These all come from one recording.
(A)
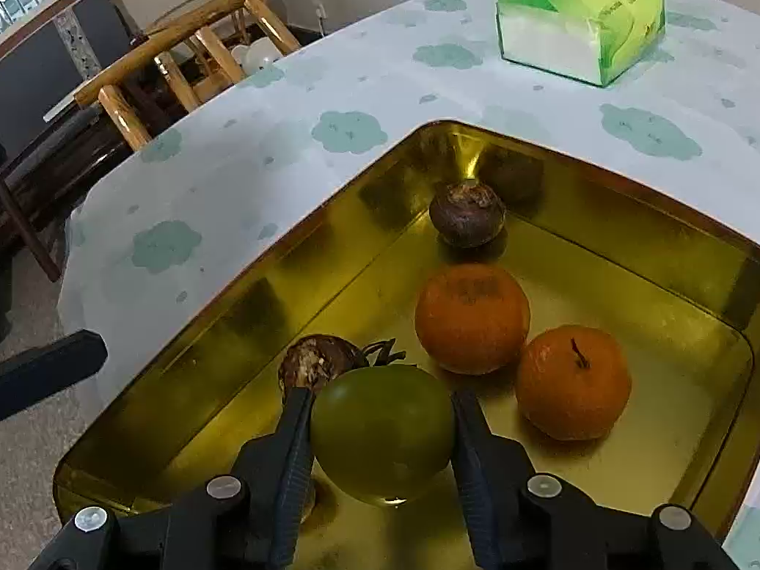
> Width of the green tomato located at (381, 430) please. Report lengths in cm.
3.6
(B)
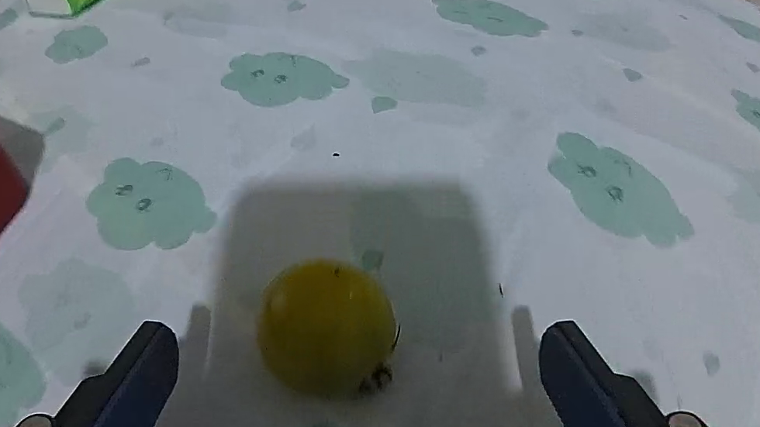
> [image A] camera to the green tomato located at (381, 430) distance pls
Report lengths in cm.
9.8
